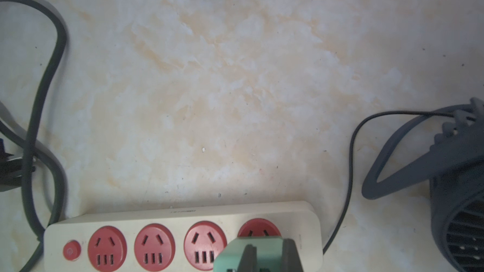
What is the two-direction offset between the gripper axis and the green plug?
Left 1.6 centimetres / down 0.0 centimetres
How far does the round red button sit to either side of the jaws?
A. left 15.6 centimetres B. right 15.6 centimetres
A.
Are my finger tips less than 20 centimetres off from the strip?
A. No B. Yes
B.
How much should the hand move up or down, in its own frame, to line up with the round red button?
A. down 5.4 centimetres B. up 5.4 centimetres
A.
